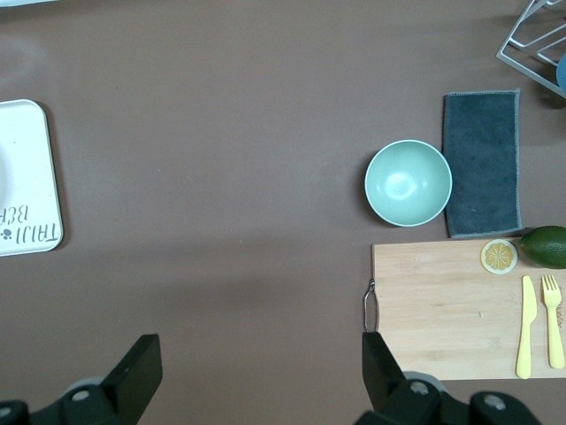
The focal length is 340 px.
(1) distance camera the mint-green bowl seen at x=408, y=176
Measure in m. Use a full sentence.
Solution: From where the picture was taken, the mint-green bowl seen at x=408, y=176 is about 0.560 metres away.
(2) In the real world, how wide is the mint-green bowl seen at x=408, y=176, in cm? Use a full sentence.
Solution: The span of the mint-green bowl seen at x=408, y=176 from edge to edge is 13.0 centimetres.
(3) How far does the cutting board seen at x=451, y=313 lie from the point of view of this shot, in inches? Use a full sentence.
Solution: The distance from the camera to the cutting board seen at x=451, y=313 is 22.3 inches.
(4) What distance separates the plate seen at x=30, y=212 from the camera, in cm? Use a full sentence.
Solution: In camera coordinates, the plate seen at x=30, y=212 has a depth of 59.6 centimetres.
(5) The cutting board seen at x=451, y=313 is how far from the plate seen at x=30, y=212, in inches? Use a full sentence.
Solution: The direct distance between the plate seen at x=30, y=212 and the cutting board seen at x=451, y=313 works out to 29.3 inches.
